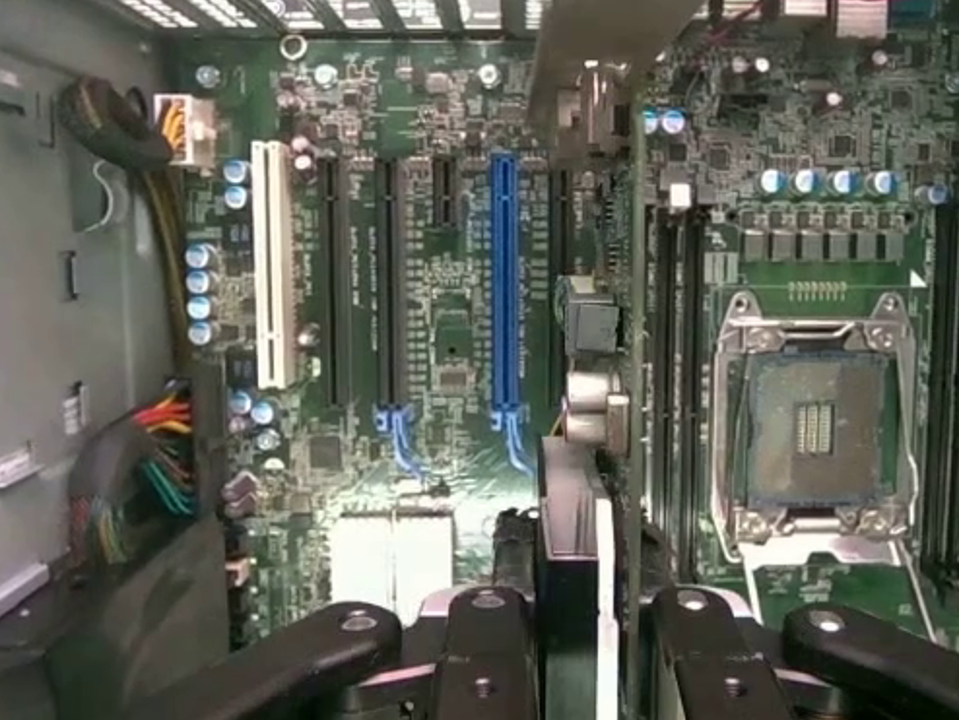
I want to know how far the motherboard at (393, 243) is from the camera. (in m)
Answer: It's about 0.276 m away.
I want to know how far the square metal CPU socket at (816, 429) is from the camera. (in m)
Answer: It's about 0.286 m away.
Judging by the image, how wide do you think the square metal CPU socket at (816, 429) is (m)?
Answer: Approximately 0.053 m.
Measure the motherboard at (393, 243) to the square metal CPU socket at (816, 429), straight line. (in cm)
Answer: That's roughly 17.2 cm.
